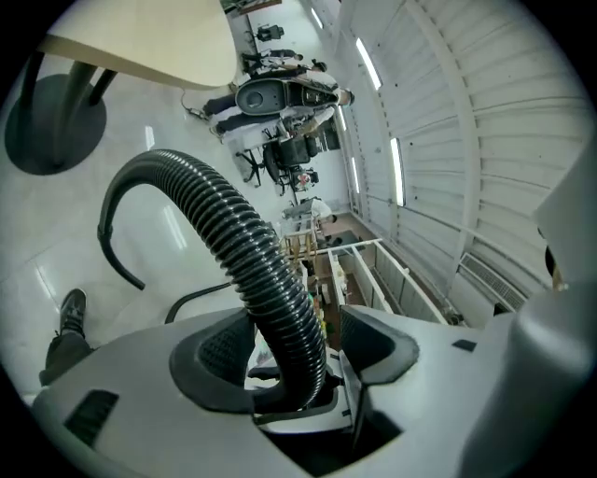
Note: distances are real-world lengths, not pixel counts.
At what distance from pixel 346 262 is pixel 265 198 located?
7.445 feet

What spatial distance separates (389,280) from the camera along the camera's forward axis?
2051 mm

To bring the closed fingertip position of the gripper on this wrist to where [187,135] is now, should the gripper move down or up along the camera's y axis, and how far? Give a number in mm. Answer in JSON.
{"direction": "up", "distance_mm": 955}

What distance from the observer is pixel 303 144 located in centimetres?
208.5

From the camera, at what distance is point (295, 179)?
3935 mm

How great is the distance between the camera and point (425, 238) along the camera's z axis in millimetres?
2241

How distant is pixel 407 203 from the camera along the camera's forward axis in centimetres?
262.8

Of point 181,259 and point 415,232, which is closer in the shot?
point 181,259

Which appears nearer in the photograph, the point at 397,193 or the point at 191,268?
the point at 191,268

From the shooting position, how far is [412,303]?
4.582 ft

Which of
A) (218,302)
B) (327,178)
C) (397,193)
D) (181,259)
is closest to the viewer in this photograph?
(181,259)

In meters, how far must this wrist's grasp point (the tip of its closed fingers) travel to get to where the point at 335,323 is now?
2.141

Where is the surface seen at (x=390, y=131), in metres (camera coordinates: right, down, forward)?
(2.023, -2.392, 2.397)

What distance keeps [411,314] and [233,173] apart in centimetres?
295.9

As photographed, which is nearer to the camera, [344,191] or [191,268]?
[191,268]

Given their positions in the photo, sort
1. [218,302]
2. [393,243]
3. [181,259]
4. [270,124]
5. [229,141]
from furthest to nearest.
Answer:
[393,243], [229,141], [270,124], [218,302], [181,259]

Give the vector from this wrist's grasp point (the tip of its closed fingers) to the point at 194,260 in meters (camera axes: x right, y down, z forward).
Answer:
(-0.803, 0.112, 0.814)

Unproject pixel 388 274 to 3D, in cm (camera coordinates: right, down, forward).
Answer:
(145.4, 60.3, 206.6)

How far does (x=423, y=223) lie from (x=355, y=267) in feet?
5.324

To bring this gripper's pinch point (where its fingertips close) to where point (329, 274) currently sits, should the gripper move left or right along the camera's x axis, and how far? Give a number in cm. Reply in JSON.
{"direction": "right", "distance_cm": 60.7}

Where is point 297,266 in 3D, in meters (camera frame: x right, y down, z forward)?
(-0.045, 0.497, 2.450)

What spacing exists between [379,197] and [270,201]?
3.348m

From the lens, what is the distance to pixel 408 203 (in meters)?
2.595

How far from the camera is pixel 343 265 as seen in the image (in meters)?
3.081

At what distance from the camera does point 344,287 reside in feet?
5.847

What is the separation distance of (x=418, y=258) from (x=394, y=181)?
5.866 ft

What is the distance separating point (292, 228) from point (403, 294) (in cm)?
375.5
